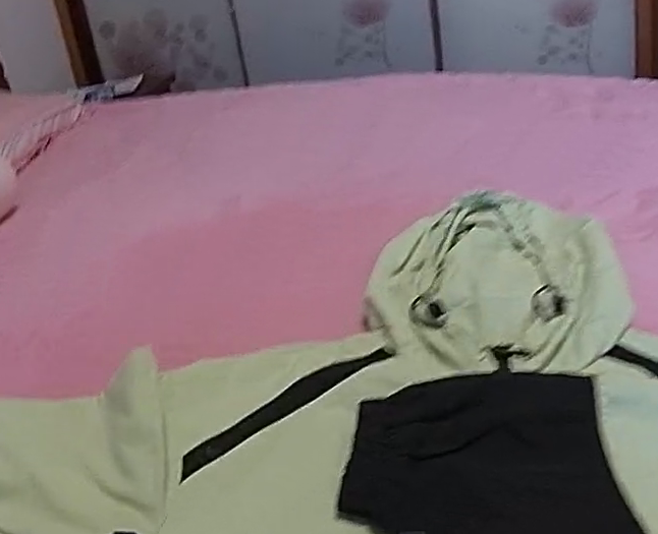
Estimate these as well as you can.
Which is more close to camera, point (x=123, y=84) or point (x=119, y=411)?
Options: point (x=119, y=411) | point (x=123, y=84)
point (x=119, y=411)
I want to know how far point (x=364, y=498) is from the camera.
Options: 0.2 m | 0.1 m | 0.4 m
0.4 m
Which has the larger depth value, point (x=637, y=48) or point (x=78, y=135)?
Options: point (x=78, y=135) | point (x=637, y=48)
point (x=637, y=48)
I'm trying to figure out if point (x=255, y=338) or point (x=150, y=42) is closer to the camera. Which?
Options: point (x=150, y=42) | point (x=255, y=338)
point (x=255, y=338)
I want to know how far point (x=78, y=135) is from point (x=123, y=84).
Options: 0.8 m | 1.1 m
0.8 m
